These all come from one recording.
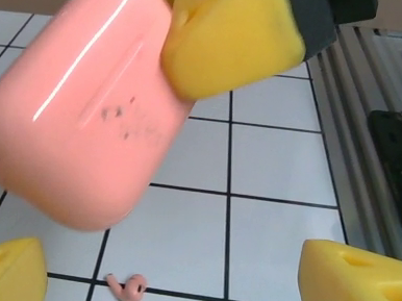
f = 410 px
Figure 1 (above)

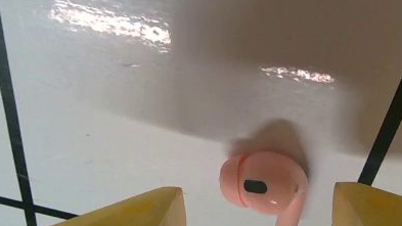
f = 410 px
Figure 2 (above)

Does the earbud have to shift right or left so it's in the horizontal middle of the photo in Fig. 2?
left
